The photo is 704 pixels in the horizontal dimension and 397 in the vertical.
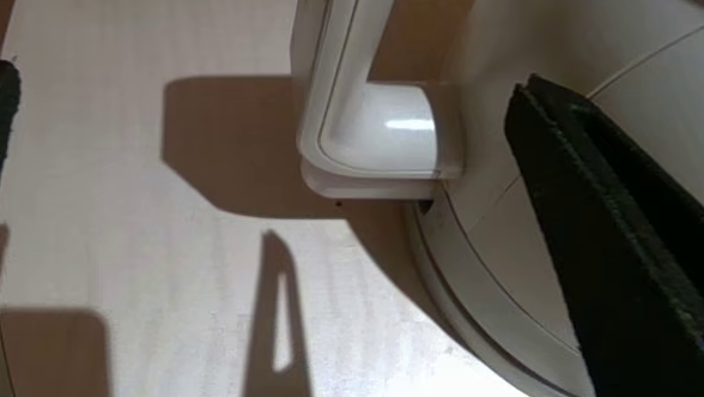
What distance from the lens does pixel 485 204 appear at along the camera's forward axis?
8.45 inches

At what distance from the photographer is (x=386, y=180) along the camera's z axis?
224 millimetres

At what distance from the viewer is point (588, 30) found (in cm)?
16.5

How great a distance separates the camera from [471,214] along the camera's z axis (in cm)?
22.3

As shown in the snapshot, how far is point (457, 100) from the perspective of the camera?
0.218m

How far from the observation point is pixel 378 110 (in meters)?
0.209

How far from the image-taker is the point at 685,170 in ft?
0.527

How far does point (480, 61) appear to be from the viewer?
206 mm

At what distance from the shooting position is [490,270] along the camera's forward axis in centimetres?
22.8
